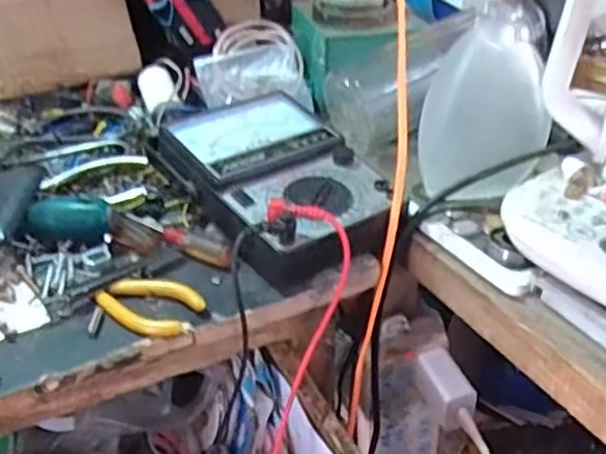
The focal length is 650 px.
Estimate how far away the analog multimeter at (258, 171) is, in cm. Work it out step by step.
Edge pixels: (206, 110), (336, 265)
Real size ~ 14.6 cm
Size in pixels = sqrt((336 - 206)**2 + (265 - 110)**2) = 202 px
Distance from the camera = focal length * real size / size in pixels = 650 * 14.6 / 202 = 47.0 cm
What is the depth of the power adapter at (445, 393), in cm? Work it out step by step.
Edge pixels: (415, 356), (459, 425)
Real size ~ 6.5 cm
Size in pixels = sqrt((459 - 415)**2 + (425 - 356)**2) = 82 px
Distance from the camera = focal length * real size / size in pixels = 650 * 6.5 / 82 = 51.5 cm
